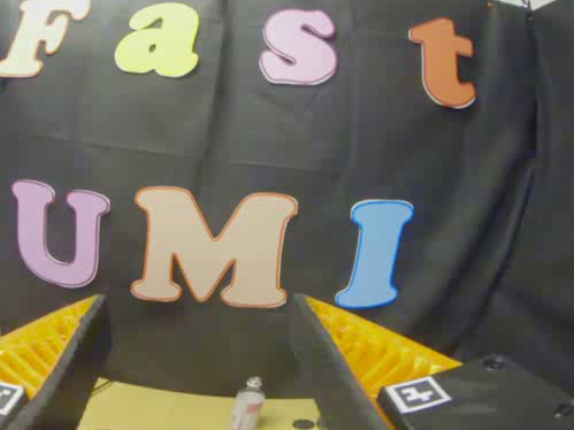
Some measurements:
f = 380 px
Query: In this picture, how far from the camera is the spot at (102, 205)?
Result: 32.2 inches
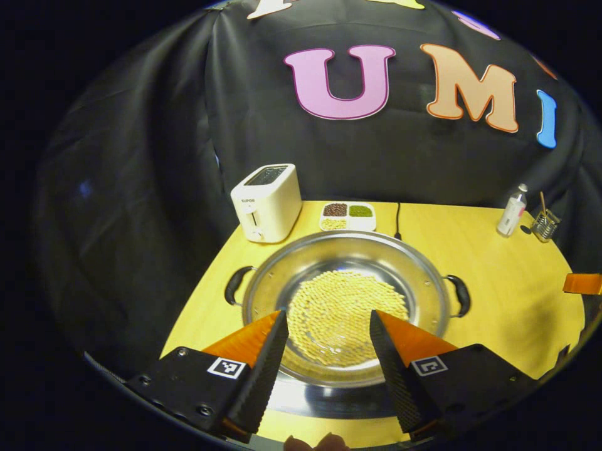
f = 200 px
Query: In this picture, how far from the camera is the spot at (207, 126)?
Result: 21.8 inches
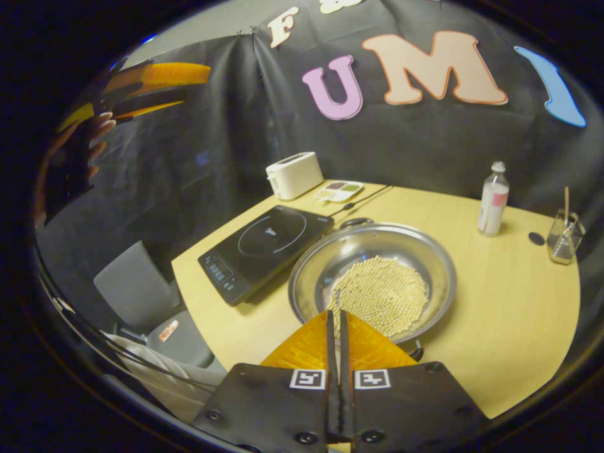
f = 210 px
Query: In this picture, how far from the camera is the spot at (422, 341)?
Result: 8.5 inches
